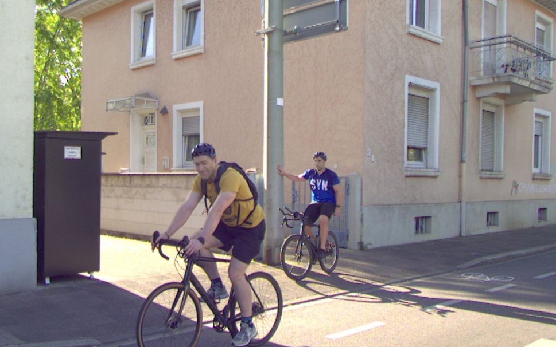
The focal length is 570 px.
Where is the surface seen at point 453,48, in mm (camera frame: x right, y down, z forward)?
(4362, -3084, 15691)

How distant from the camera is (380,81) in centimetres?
1307

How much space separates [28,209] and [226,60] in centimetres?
933

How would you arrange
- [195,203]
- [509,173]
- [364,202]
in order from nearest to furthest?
[195,203]
[364,202]
[509,173]

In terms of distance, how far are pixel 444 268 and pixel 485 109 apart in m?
7.89

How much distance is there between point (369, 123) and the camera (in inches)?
502

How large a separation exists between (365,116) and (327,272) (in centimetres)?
437

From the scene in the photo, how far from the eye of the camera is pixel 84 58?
2003 centimetres

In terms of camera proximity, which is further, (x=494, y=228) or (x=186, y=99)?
(x=494, y=228)

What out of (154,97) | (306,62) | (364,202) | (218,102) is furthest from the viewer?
(154,97)

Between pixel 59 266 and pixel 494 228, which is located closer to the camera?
pixel 59 266

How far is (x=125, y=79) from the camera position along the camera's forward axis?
18.3m

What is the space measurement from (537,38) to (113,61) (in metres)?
13.8

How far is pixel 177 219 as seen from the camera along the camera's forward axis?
499cm

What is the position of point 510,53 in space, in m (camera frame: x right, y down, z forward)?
(6.75, -3.43, 18.53)

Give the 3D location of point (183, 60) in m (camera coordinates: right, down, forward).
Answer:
(-2.76, -3.16, 16.39)

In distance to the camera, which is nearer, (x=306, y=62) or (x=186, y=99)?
(x=306, y=62)

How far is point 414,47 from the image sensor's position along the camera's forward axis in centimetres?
1410

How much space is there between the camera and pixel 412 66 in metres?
14.1

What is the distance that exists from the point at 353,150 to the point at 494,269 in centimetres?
356

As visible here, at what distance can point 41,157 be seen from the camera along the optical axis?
23.3 feet

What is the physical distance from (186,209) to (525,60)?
1470cm

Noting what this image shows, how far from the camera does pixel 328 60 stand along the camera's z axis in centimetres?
1327
